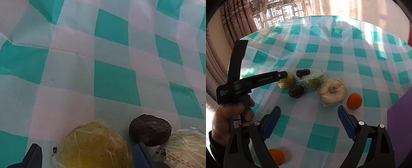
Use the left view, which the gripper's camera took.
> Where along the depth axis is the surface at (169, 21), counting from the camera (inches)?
13.6 in
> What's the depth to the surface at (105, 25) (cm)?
27.9 cm
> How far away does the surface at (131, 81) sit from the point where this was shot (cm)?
22.8 cm
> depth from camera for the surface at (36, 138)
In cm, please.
13.7 cm
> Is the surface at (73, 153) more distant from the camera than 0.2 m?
no
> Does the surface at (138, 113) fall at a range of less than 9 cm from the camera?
no
